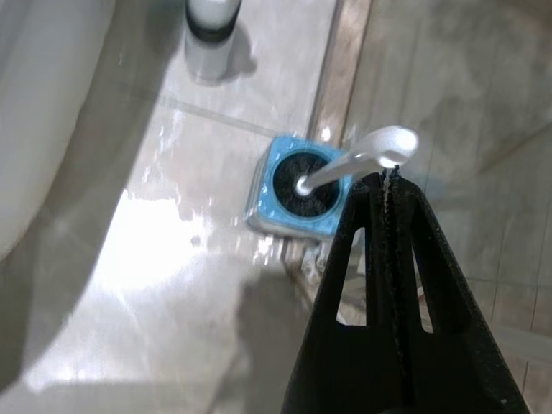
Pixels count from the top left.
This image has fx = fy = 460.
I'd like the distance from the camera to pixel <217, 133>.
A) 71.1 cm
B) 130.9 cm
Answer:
A
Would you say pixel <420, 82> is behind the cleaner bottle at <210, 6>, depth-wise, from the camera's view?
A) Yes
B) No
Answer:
A
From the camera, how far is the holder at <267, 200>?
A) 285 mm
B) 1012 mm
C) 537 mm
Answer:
C
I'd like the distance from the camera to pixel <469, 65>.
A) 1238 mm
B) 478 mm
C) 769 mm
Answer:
C
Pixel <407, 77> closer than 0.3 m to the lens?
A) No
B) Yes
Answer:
A
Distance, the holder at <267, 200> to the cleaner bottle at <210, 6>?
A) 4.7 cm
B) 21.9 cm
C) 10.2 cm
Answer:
B
